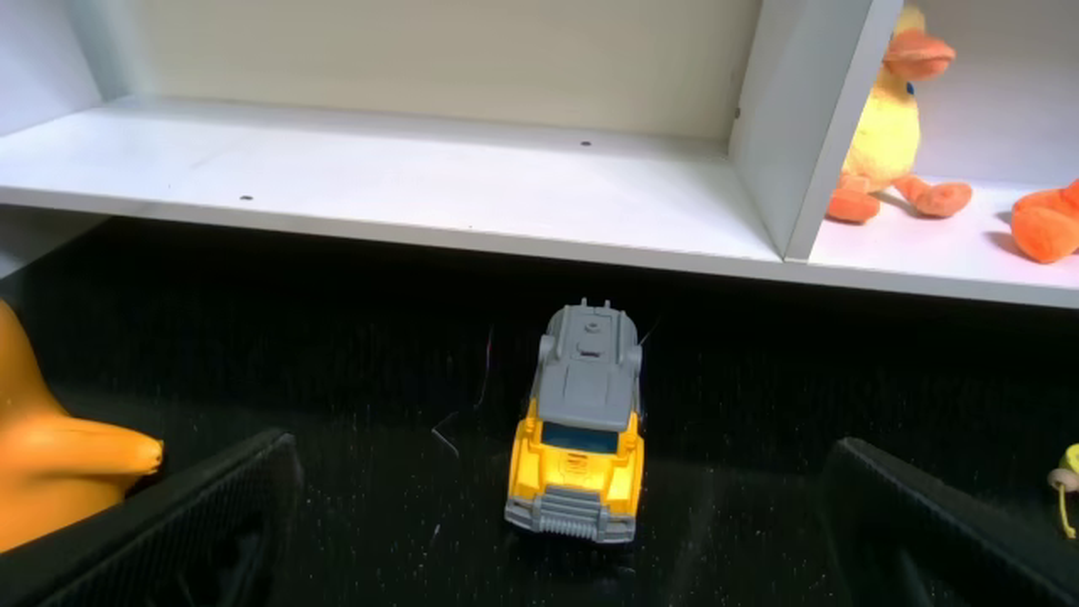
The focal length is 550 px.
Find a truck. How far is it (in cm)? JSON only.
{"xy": [579, 429], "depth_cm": 23.0}
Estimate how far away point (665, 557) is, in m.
0.243
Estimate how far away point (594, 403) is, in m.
0.226
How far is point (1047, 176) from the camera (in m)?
0.383
